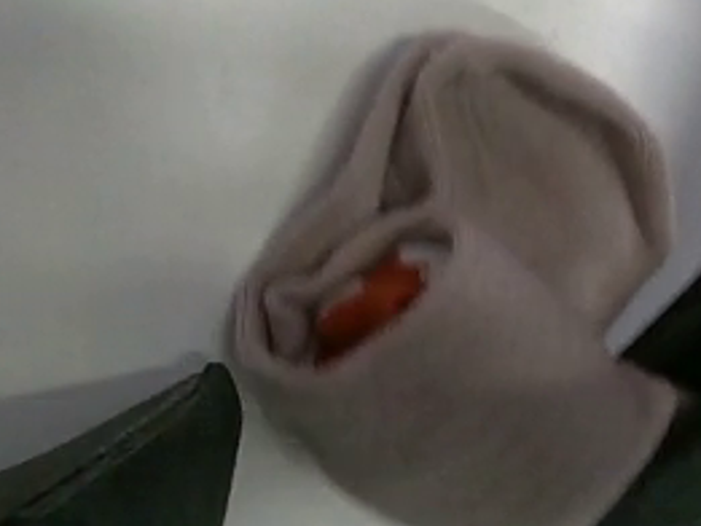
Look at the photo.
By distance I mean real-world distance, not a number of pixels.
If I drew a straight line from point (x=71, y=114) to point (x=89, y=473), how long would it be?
Roughly 5.2cm in a straight line.
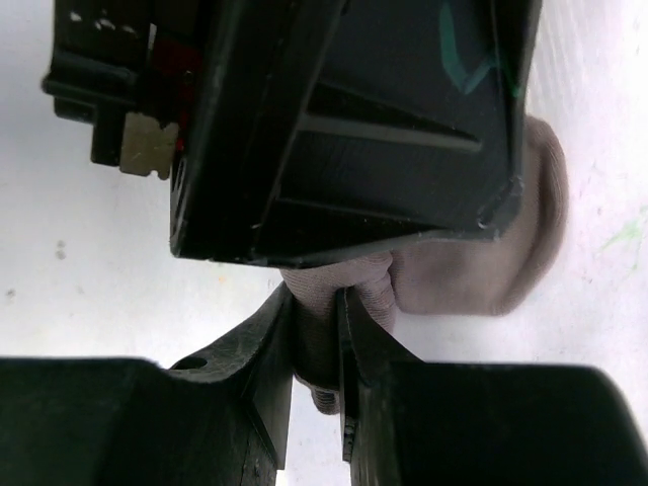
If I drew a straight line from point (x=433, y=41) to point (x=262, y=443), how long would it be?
Roughly 7.3cm in a straight line.
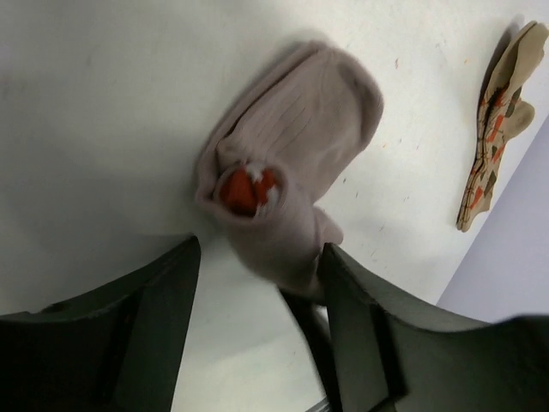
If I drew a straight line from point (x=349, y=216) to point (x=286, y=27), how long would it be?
Roughly 14.8cm in a straight line.
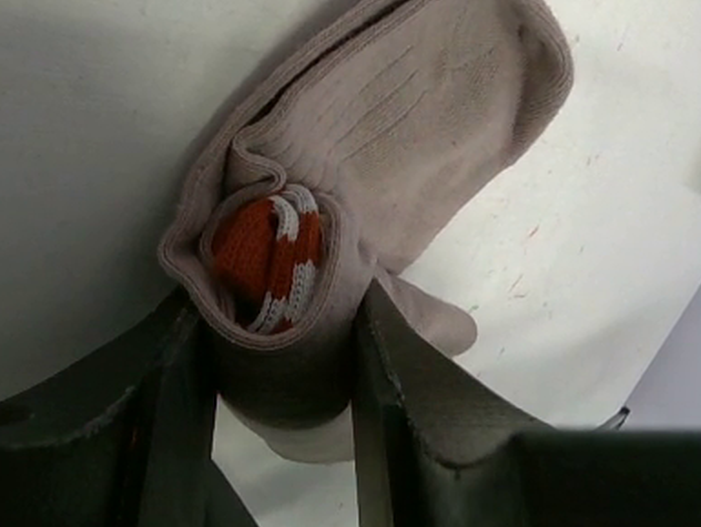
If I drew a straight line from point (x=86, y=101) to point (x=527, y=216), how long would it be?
Roughly 19.4cm in a straight line.
